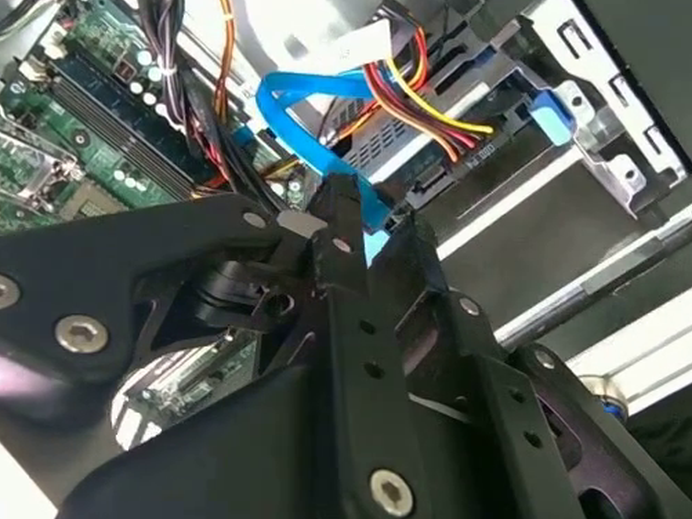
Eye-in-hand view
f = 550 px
[request] How far does the spot at pixel (322, 309) lie from the point of view of this shot, in cm?
[reply] 9.2 centimeters
[request] For this image, determine the depth of the spot at pixel (205, 222). Measure in cm.
[reply] 10.0 centimeters
[request] At what distance from the camera does the spot at pixel (343, 410) appear, in cm?
[reply] 7.0 centimeters
